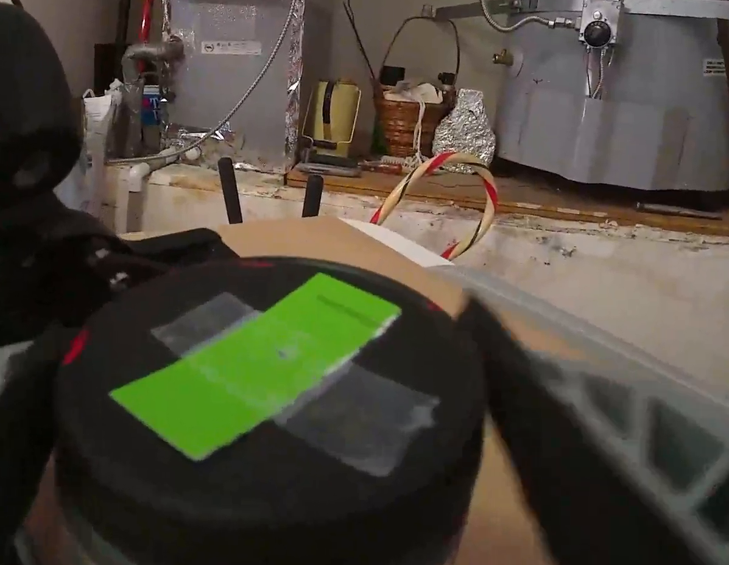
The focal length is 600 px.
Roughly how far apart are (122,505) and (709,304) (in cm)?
145.8

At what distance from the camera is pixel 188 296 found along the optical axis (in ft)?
0.353

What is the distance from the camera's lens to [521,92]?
4.681 feet

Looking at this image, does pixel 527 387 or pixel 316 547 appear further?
pixel 527 387

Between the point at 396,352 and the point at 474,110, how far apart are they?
1500 millimetres

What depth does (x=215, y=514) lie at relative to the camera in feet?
0.250

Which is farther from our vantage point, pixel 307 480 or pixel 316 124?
pixel 316 124

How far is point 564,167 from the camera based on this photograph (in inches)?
52.93

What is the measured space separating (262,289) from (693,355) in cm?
146.1

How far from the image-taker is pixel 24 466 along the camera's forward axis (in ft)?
0.283

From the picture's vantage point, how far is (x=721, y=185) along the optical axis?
1397 millimetres

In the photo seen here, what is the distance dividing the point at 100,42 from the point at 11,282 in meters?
1.633

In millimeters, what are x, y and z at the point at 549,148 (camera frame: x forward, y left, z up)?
(1378, -437, 305)

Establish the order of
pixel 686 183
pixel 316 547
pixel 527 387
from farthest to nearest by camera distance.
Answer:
1. pixel 686 183
2. pixel 527 387
3. pixel 316 547

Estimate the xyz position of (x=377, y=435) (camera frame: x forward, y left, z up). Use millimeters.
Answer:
(89, -2, -22)

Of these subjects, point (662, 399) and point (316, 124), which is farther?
point (316, 124)

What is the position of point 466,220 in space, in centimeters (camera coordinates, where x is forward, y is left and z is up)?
(124.8, -21.7, 12.5)

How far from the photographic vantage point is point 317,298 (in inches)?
4.35

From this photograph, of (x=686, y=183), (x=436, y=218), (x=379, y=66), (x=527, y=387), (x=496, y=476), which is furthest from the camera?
(x=379, y=66)

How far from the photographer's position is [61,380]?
0.294 feet

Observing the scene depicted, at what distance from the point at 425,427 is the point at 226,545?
3.3cm

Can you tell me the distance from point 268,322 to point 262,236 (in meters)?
0.288

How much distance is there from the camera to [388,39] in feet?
5.725
